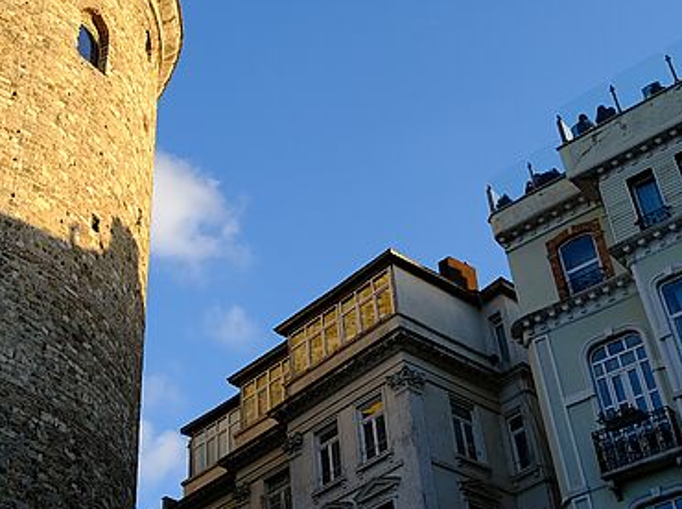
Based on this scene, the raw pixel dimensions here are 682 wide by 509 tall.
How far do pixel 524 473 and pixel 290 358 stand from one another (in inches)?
270

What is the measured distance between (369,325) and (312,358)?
7.05 ft

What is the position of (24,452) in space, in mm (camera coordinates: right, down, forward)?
(-4772, 2986, 16903)

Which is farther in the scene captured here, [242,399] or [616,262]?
[242,399]

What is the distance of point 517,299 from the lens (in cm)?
2520

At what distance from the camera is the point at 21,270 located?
60.5 feet

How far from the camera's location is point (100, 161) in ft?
70.2

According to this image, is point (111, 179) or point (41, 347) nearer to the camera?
point (41, 347)

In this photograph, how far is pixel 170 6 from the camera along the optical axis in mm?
26697

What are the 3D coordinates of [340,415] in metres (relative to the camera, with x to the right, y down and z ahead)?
(-0.04, 3.62, 25.62)

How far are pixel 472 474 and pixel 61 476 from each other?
9684 millimetres

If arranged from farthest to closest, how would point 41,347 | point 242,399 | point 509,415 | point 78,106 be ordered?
point 242,399 → point 509,415 → point 78,106 → point 41,347

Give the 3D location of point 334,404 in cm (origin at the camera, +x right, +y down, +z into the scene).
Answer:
(-17, 341, 2590)

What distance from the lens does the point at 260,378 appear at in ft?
98.2

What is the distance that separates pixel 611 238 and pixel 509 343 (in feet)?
18.8

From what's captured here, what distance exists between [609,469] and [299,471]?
8486mm

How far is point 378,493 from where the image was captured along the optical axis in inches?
925

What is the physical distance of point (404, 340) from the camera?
81.4 ft

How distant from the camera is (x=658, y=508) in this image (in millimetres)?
19186

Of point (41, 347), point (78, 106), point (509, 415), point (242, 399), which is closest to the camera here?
point (41, 347)

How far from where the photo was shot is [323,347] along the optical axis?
2734 cm

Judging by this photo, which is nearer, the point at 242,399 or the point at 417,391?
the point at 417,391

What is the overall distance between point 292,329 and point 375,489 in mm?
6269
